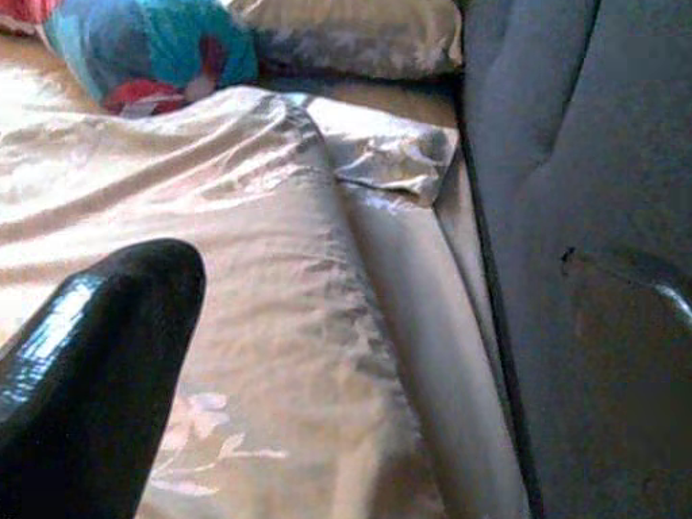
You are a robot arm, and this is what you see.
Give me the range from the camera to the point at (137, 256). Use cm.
8
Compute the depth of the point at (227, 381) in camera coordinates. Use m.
0.30
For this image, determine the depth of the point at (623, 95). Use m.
0.28
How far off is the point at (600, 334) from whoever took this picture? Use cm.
9
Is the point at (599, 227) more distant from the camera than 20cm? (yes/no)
Yes
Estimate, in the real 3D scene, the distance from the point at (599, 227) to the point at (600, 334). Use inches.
9
